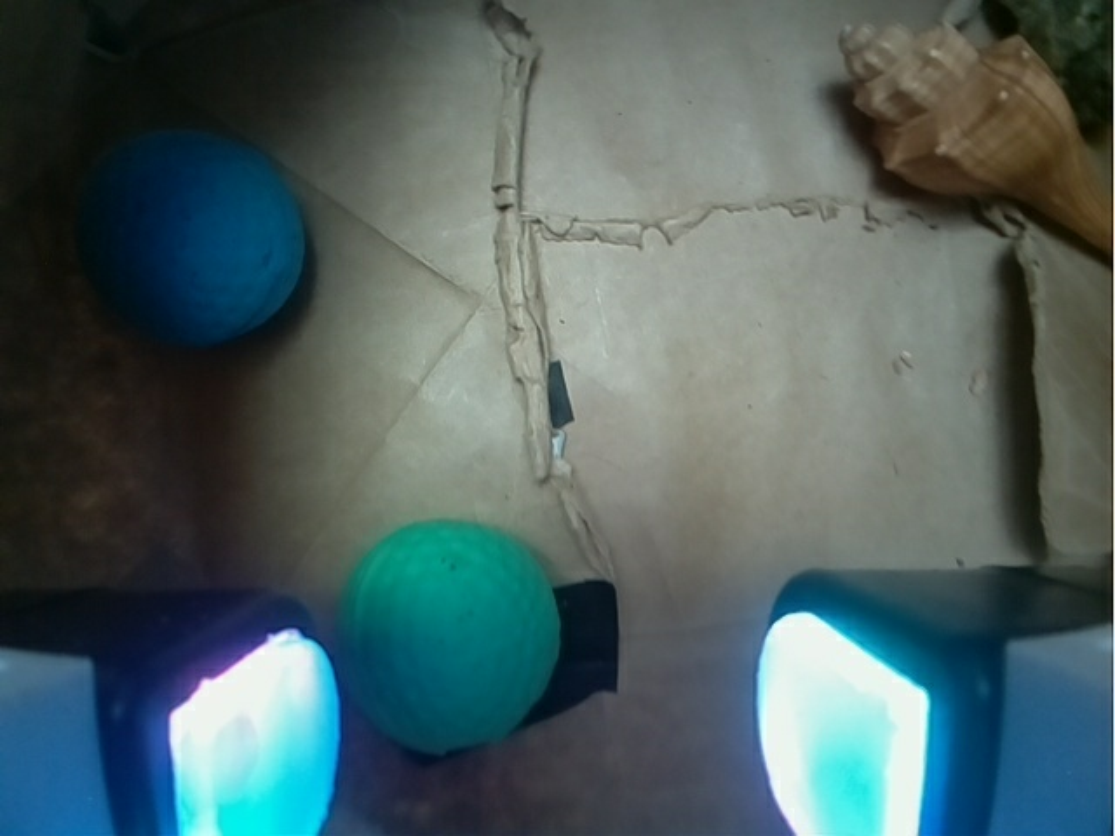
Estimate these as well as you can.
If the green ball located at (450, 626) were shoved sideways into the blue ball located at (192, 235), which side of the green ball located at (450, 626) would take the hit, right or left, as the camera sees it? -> left
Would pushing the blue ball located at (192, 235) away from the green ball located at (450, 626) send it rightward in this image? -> no
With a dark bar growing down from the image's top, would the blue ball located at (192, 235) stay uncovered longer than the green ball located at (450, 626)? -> no
